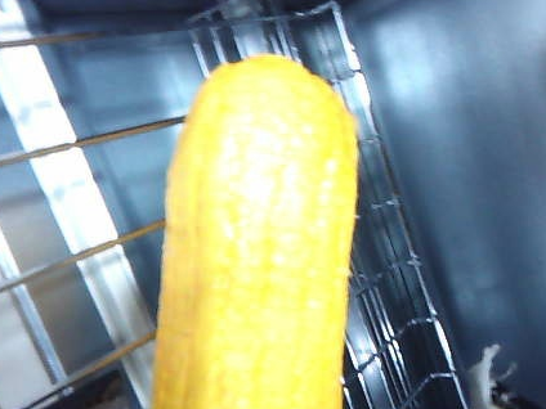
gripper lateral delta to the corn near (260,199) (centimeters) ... left by 0.8
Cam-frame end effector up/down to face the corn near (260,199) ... up
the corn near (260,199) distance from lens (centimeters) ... 11.5
